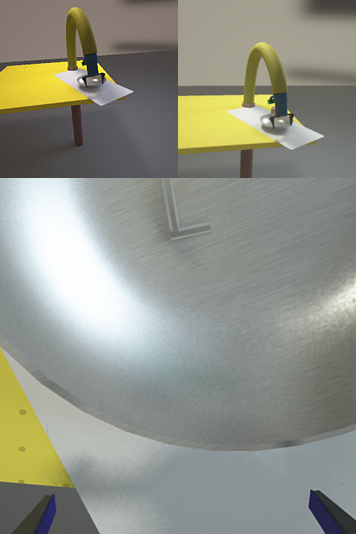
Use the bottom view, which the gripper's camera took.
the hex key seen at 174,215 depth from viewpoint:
11.7 cm
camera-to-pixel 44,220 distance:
10.6 cm
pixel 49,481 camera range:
17.8 cm
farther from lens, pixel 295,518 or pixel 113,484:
Pixel 295,518
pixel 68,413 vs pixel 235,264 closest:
Pixel 235,264
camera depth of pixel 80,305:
11.6 cm
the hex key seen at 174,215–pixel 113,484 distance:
13.7 cm
